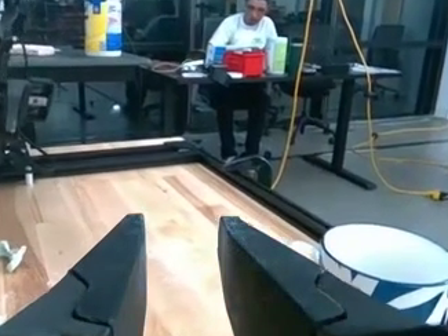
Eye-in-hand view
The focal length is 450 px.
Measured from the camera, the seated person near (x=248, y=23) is 283.0 cm away.
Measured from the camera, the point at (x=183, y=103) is 288.3 cm away.
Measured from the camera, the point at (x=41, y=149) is 83.0 cm away.
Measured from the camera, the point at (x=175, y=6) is 356.4 cm away.
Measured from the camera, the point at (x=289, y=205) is 65.1 cm away.
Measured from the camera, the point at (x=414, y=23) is 463.2 cm away.
